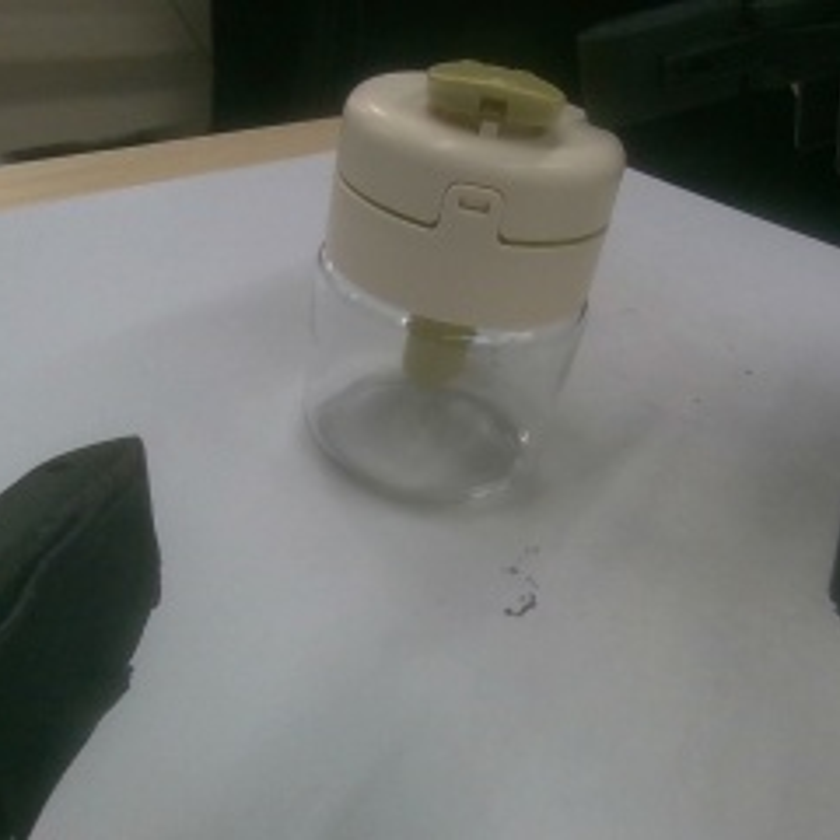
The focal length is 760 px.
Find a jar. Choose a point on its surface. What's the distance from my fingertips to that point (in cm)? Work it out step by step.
Where the fingertips would meet: at (481, 470), depth ≈ 11.4 cm
Jar: at (474, 166), depth ≈ 18.1 cm
Ahead = object depth − fingertip depth = 18.1 − 11.4 = 6.7 cm
Right of the fingertips ≈ 0.4 cm
Down from the fingertips ≈ -6.8 cm
Straight-line distance = √(ahead² + right² + down²) = √(6.7² + 0.4² + (-6.8)²) = 9.6 cm
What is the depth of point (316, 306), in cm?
23.3
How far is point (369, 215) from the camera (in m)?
0.20
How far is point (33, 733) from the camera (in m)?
0.07
